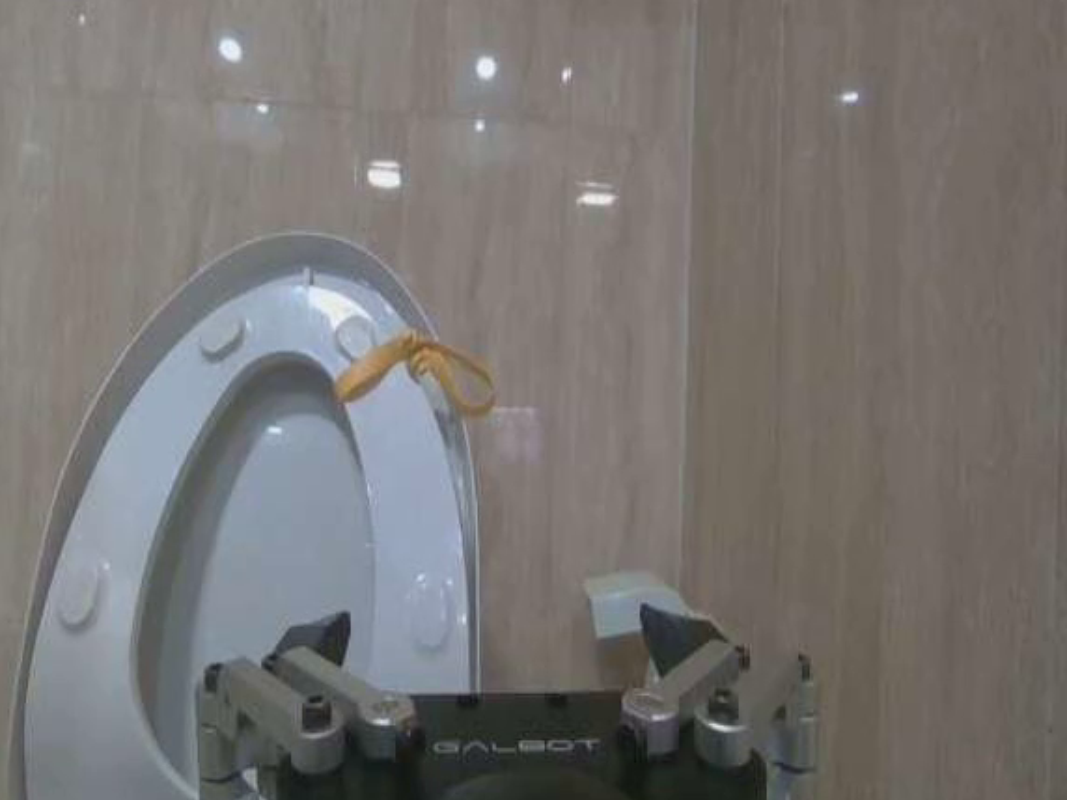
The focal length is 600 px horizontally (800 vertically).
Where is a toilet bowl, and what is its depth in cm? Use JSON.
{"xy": [235, 504], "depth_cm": 57.9}
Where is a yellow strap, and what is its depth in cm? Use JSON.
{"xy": [426, 355], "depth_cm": 55.1}
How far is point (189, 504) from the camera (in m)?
0.553
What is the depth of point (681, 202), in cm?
70.0
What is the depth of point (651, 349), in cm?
68.5
